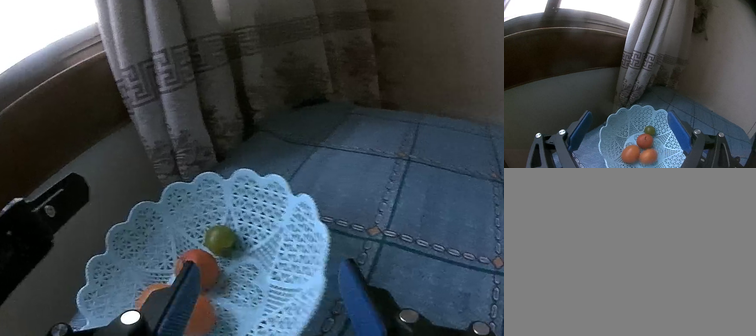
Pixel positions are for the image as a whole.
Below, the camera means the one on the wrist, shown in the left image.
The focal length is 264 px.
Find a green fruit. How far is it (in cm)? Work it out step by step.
Position in the image: (220, 238)
Opposite edges: (208, 228), (232, 252)
Size in pixels = √((232 − 208)² + (252 − 228)²) = 34 px
Real size ≈ 3.1 cm
Distance from the camera = focal length × real size ÷ size in pixels = 264 × 3.1 ÷ 34 = 24.1 cm
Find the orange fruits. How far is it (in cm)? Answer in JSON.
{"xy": [208, 269], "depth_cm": 20.5}
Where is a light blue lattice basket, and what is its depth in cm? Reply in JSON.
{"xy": [273, 196], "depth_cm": 23.8}
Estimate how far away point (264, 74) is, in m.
0.42
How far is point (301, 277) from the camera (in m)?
0.19
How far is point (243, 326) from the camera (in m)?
0.19
